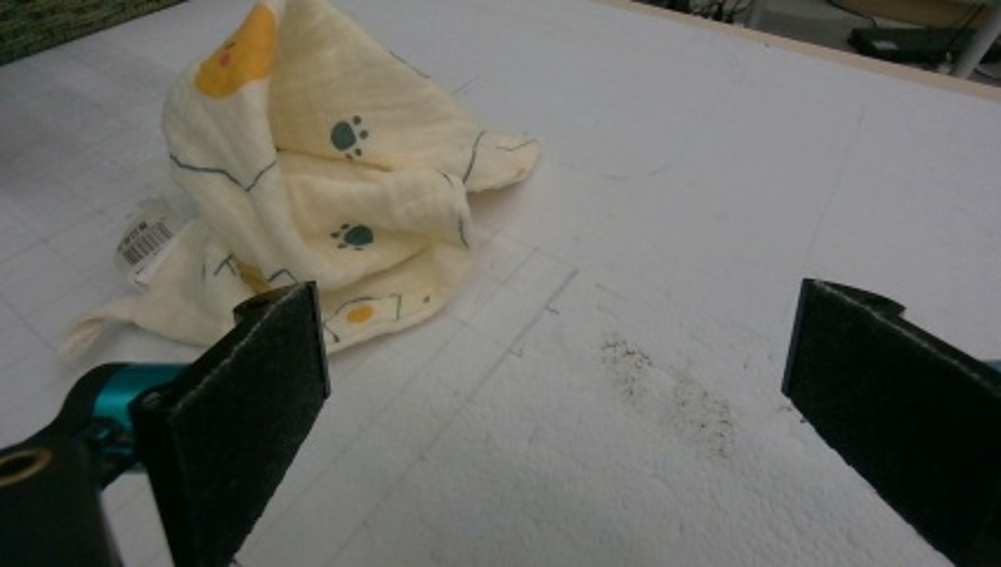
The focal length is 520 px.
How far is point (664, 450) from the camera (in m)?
0.156
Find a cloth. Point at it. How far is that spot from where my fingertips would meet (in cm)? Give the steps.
Where the fingertips would meet: at (540, 312), depth ≈ 11.2 cm
Cloth: at (331, 157), depth ≈ 19.7 cm
Ahead = object depth - fingertip depth = 19.7 - 11.2 = 8.5 cm
Right of the fingertips ≈ -7.4 cm
Down from the fingertips ≈ -5.5 cm
Straight-line distance = sqrt(ahead^2 + right^2 + down^2) = sqrt(8.5^2 + (-7.4)^2 + (-5.5)^2) = 12.5 cm
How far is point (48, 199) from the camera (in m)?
0.239
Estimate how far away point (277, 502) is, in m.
0.146
